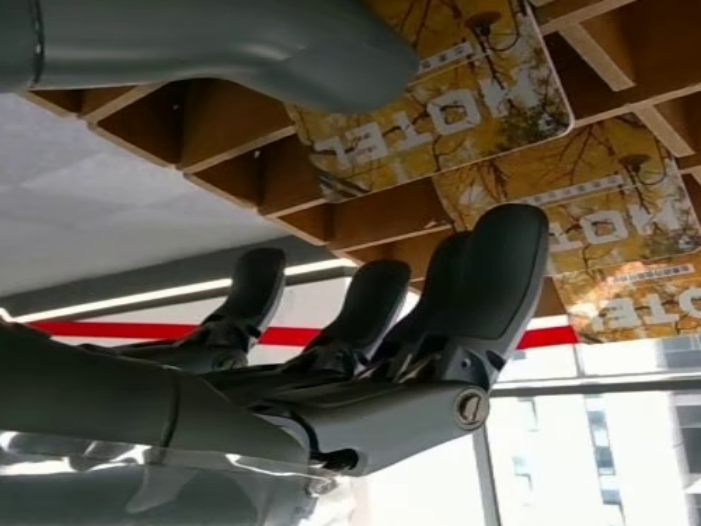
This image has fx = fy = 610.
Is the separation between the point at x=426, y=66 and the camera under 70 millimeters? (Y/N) N
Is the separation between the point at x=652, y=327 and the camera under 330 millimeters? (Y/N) Y
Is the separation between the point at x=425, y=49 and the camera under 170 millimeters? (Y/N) Y
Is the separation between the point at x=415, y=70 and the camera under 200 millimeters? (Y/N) Y
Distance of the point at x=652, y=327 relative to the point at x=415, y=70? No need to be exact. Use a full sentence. A straight line from the point at x=415, y=70 to the point at x=652, y=327 would be 11 centimeters long.
